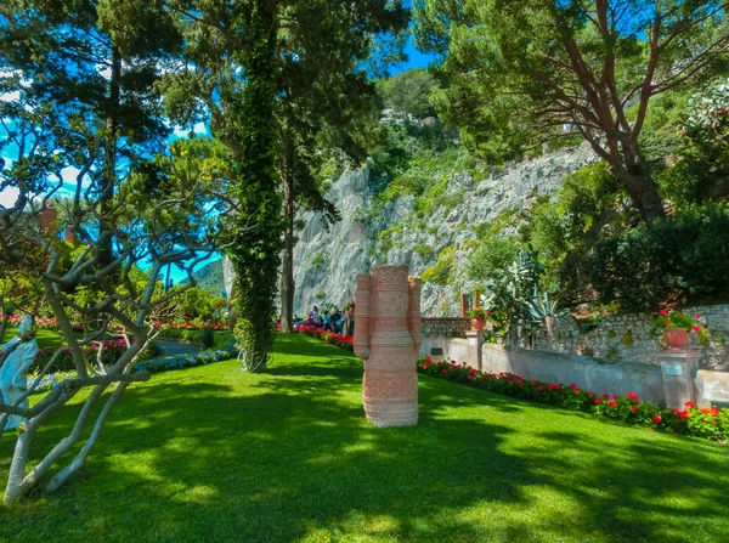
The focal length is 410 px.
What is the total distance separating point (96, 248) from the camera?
3.52 metres

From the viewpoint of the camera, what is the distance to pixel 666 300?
12.0m

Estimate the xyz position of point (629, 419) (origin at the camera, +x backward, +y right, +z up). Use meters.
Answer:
(-6.49, 4.19, -2.34)

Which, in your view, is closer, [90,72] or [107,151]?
[107,151]

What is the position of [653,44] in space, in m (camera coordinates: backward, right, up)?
(-12.05, 8.45, 6.65)

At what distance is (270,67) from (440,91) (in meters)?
6.70

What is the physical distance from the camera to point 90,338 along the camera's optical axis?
3.63 m

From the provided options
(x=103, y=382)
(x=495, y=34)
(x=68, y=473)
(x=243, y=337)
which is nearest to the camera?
(x=103, y=382)

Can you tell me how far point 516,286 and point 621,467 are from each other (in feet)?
33.8

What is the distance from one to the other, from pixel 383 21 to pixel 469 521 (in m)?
13.2

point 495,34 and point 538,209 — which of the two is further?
point 538,209

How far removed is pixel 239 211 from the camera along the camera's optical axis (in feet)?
30.8

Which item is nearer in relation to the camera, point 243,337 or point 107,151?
point 107,151

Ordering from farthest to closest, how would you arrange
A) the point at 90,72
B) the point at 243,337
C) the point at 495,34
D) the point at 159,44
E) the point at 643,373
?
the point at 90,72, the point at 159,44, the point at 495,34, the point at 243,337, the point at 643,373

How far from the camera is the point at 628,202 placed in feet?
60.7

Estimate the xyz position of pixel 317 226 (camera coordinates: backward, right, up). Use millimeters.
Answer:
(-58969, -6706, 6445)

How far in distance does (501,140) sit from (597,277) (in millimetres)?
5548

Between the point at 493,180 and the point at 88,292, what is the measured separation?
36871 millimetres

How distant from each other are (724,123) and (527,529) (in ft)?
63.1

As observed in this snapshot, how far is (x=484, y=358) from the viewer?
1191 cm

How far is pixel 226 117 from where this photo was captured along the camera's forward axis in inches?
572

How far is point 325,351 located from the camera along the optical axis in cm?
1295

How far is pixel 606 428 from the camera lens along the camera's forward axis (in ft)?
19.1
